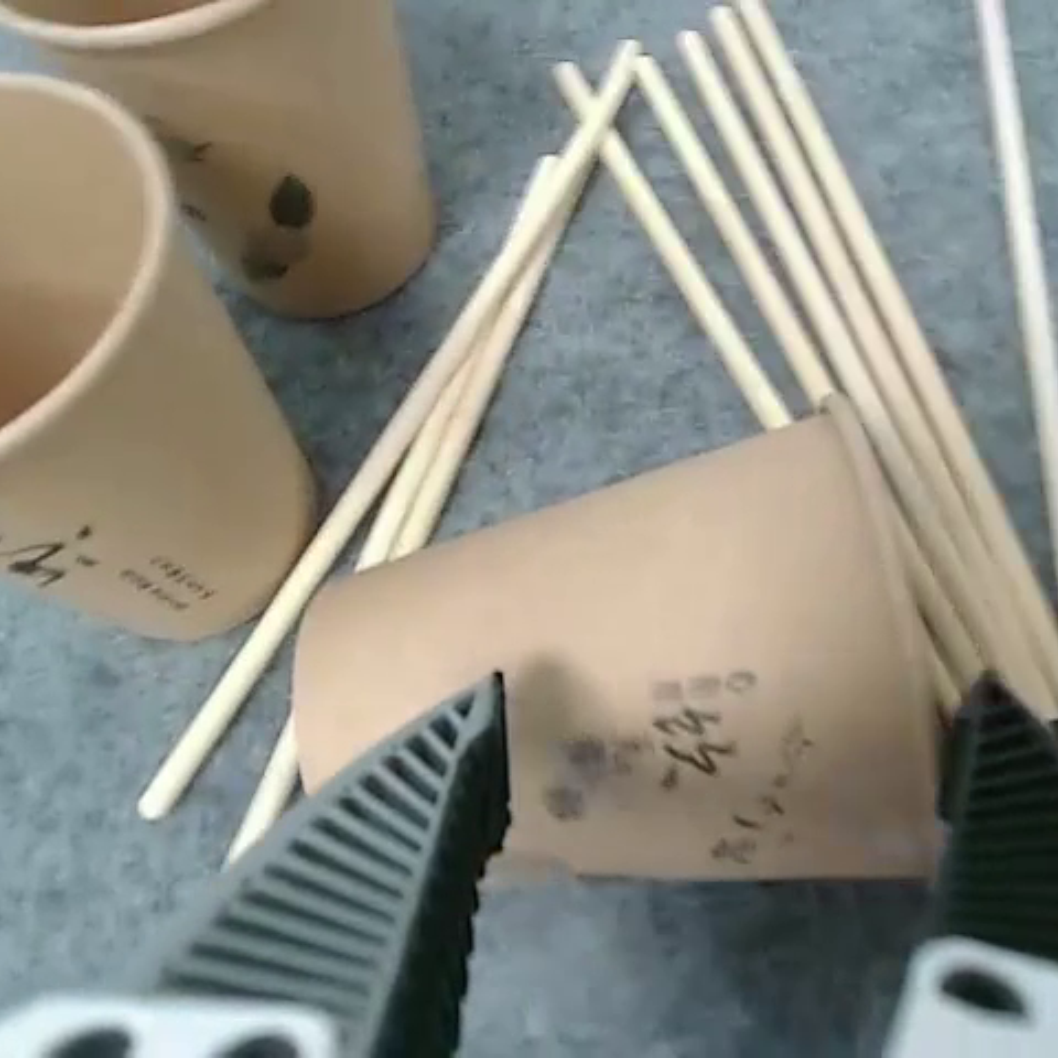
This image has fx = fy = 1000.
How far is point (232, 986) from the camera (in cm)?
7.9
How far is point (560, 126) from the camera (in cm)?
24.5
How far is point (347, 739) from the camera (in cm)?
14.0
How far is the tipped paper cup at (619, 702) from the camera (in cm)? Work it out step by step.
Physical size ≈ 5.5 cm
Endpoints: (548, 507), (684, 877)
Size in pixels = √((684 − 548)² + (877 − 507)²) = 394 px
Distance = focal length × physical size ÷ size in pixels = 1000 × 5.5 ÷ 394 = 14.0 cm
